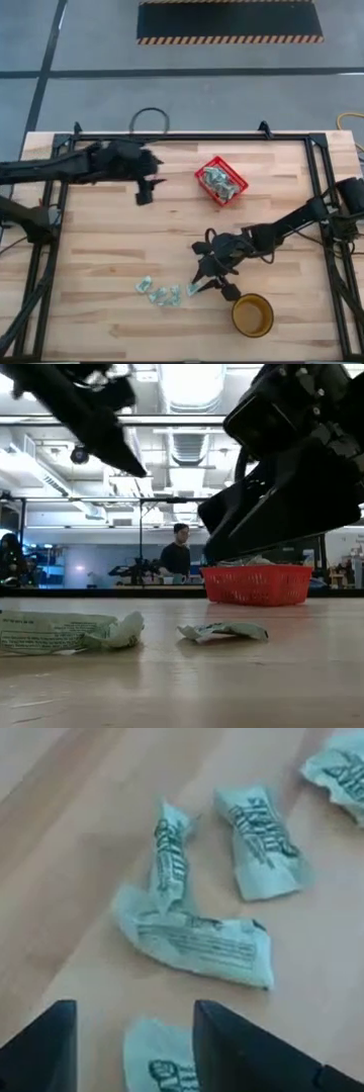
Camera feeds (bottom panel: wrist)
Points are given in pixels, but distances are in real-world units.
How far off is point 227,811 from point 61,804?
7.3cm

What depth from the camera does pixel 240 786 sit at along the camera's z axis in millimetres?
235

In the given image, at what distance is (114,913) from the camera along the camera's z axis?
182 millimetres

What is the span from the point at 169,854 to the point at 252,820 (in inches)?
1.49

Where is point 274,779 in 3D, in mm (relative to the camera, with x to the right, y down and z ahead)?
(38, -56, 237)

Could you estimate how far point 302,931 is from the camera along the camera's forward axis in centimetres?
18.4

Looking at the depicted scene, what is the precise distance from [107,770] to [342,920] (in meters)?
0.126

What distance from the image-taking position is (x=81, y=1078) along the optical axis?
15.0 cm

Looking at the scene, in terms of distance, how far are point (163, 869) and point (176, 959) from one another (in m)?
0.034

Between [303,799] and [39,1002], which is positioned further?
[303,799]

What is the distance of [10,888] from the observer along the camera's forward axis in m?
0.198

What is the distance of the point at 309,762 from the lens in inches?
9.24

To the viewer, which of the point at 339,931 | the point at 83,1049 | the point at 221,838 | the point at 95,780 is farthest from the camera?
the point at 95,780

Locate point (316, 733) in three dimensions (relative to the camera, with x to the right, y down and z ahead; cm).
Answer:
(6.0, -8.1, 25.8)

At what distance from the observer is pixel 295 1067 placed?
0.256 ft

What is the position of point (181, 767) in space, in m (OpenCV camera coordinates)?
(-0.001, -0.064, 0.245)

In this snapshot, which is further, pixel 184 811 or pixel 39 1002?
pixel 184 811

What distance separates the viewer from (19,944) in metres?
0.181

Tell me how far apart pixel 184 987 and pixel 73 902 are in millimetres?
55

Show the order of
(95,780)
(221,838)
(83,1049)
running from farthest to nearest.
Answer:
1. (95,780)
2. (221,838)
3. (83,1049)

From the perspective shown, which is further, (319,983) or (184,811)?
(184,811)

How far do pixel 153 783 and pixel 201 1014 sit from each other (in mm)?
158

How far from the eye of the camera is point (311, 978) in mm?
172
